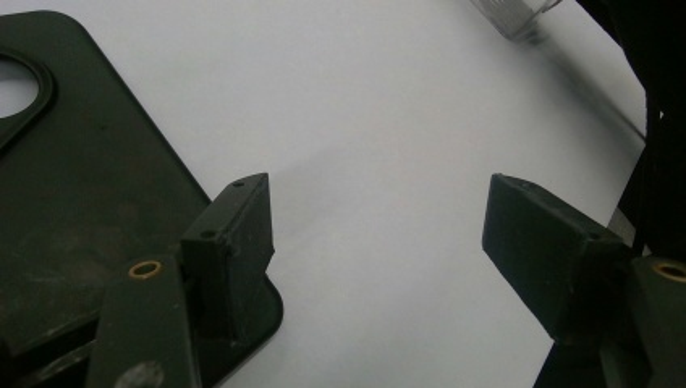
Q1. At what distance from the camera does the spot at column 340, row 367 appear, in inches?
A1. 5.8

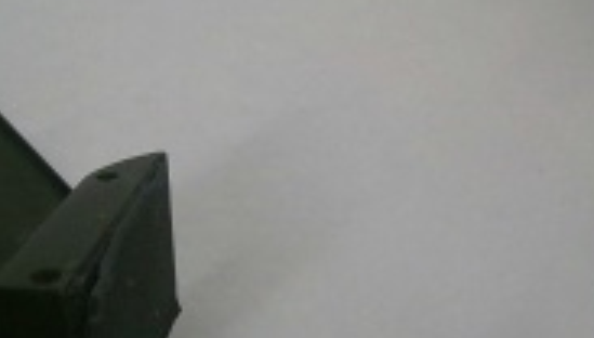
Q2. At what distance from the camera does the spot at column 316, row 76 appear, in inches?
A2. 7.3

